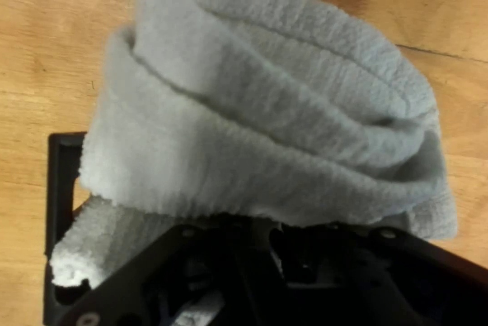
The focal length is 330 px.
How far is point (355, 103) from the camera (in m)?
0.135
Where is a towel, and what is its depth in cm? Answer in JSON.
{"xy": [265, 119], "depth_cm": 12.6}
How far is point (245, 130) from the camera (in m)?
0.123
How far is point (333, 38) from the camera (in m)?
0.132
